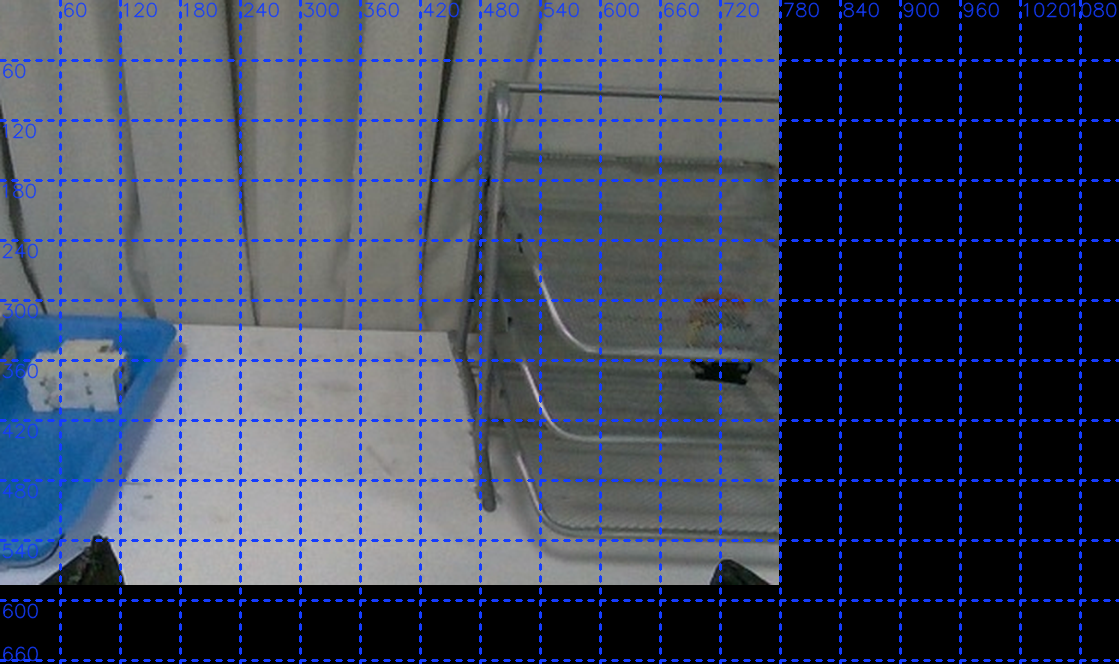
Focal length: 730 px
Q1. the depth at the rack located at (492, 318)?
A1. 20.8 in

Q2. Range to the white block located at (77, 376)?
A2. 23.6 in

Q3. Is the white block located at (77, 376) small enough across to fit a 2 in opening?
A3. no

